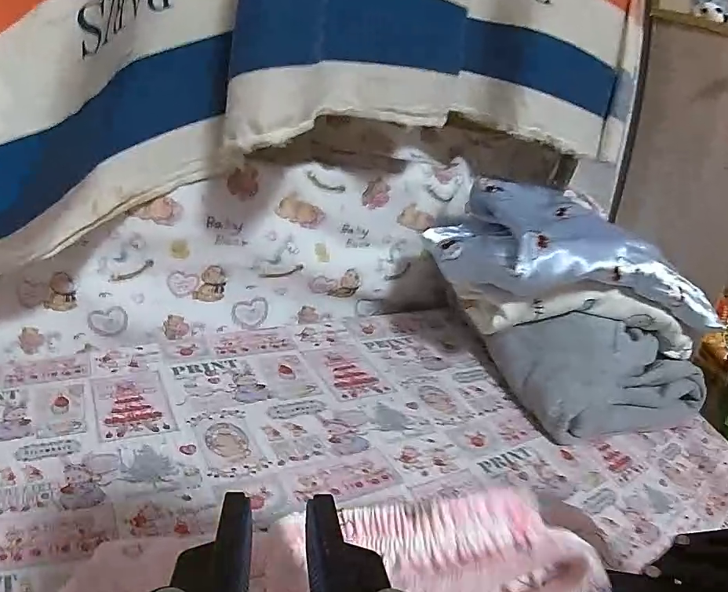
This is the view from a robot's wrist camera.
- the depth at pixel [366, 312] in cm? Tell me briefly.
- About 49.8 centimetres.
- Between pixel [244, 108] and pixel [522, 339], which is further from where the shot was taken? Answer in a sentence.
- That would be pixel [522, 339].
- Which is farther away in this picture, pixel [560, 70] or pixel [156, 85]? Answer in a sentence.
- I think pixel [560, 70].
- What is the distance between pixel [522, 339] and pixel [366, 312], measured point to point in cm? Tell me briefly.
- Roughly 16.4 centimetres in a straight line.
